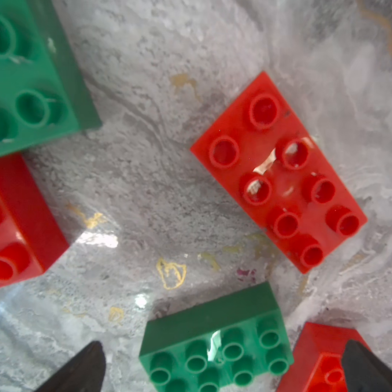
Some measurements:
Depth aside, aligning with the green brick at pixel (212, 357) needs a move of 0.5 cm left and 1.4 cm down.
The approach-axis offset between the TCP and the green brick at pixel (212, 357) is 0.9 cm.
